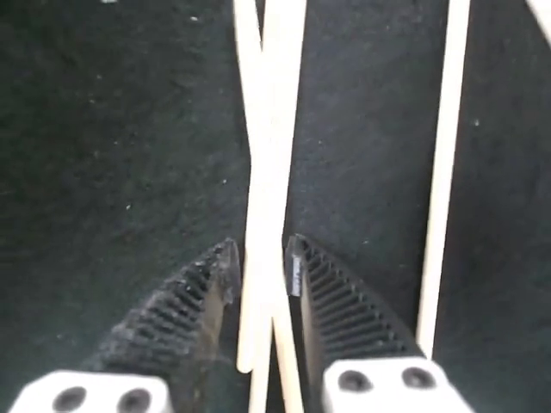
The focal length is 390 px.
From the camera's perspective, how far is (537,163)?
0.440 ft

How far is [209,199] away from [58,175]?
0.146ft

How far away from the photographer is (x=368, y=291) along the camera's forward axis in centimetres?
10.0

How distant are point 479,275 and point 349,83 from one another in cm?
8.1

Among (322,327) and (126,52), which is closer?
(322,327)

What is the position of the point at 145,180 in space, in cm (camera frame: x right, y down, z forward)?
(-3.8, -0.6, 11.9)

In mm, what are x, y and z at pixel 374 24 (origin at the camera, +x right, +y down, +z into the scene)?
(32, -55, 121)

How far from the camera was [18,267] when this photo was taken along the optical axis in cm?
11.8

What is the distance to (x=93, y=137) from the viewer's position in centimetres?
11.6

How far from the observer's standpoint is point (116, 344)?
0.084m

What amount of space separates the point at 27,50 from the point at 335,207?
0.102 meters

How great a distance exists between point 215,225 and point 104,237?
34 millimetres

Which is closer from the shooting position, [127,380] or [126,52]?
[127,380]

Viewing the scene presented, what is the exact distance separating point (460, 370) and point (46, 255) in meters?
0.144

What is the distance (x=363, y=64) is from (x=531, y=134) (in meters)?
0.063

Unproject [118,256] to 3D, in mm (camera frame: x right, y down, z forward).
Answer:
(-47, 17, 121)

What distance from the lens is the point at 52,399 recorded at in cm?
6.9

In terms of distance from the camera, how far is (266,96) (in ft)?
0.394

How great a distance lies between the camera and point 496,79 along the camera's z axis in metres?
0.128

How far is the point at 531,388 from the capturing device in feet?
0.478

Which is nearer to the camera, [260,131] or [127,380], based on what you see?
[127,380]
